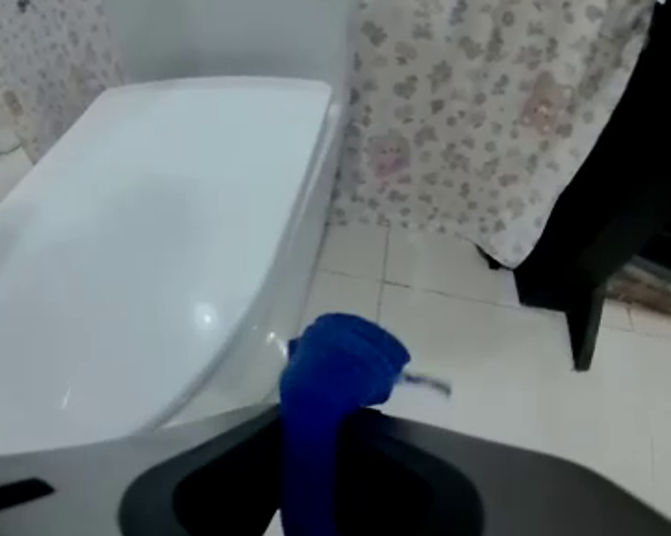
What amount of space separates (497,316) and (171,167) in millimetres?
706

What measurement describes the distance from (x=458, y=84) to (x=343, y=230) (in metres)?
0.428

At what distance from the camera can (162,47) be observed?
0.283 m

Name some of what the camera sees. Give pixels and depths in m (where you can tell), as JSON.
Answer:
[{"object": "blue cloth", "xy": [327, 421], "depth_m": 0.086}, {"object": "toilet lid", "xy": [149, 255]}]

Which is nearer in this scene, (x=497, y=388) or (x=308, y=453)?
(x=308, y=453)

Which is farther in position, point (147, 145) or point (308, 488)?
point (147, 145)

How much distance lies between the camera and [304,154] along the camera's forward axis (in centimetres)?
22.8

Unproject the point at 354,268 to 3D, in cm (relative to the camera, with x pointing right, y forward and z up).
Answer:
(4.7, 67.6, 0.0)

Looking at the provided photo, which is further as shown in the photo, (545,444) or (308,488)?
(545,444)

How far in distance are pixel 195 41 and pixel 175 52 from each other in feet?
0.125

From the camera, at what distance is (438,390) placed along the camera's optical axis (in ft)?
1.770

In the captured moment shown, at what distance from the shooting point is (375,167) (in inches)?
24.60

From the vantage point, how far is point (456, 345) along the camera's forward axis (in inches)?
23.15

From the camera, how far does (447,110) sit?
0.507 metres

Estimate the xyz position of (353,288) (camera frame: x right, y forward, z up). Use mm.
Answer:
(41, 648, -47)

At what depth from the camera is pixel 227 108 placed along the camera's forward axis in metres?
0.260

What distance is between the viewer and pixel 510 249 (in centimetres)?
66.7

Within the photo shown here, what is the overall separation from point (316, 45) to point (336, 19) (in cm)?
3.9
